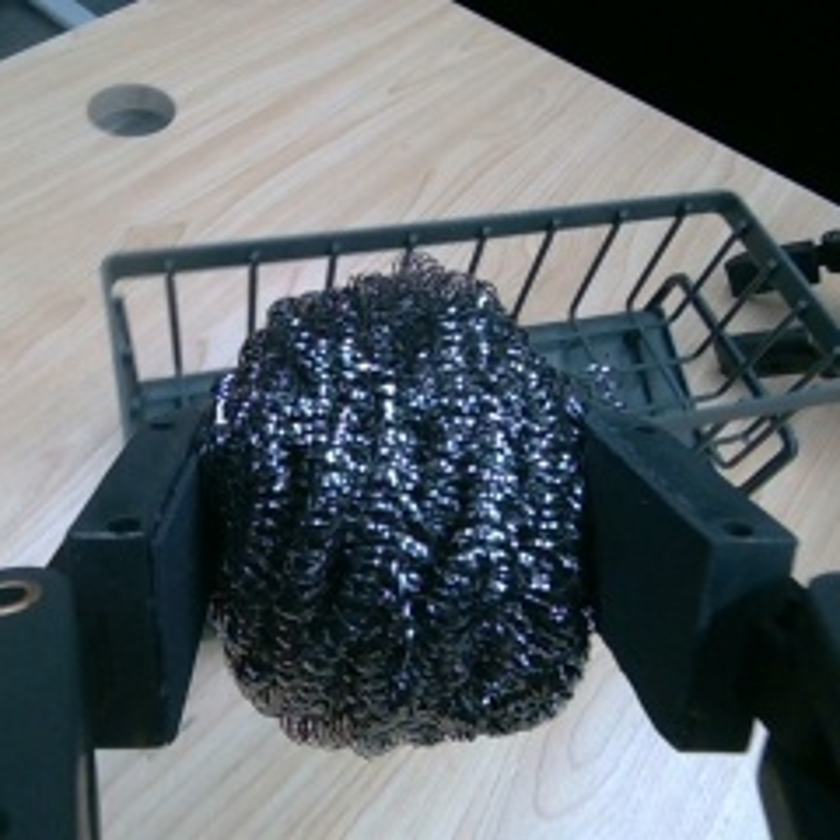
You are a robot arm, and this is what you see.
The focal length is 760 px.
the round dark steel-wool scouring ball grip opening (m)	0.04
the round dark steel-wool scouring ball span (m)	0.06
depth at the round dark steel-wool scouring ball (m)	0.09
